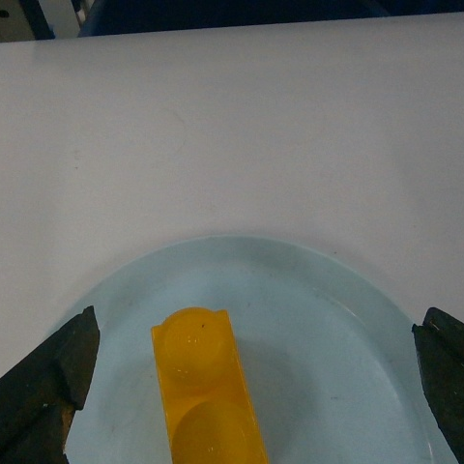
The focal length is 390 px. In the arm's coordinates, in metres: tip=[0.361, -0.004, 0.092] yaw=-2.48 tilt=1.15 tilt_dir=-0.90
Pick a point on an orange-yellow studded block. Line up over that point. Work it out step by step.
Orange-yellow studded block: pixel (205, 386)
Where the gripper would land: (253, 380)
Offset right in the image ≈ -0.016 m
Offset up in the image ≈ -0.004 m
Image right, in the arm's axes = (cos(yaw), sin(yaw)) = (cos(-2.48), sin(-2.48)) = (-0.789, -0.614)
Image up, in the arm's axes = (-sin(yaw), cos(yaw)) = (0.614, -0.789)
Move = offset right × image right + offset up × image up = -0.016 × (-0.789, -0.614) + (-0.004) × (0.614, -0.789) = (0.010, 0.013) m
Goal = tip + move = (0.361, -0.004) + (0.010, 0.013) = (0.371, 0.009) m
Distance to move = √(0.010² + 0.013²) = 0.016 m
Lined up before moving (within 0.02 m)? 0.016 < 0.02, so yes
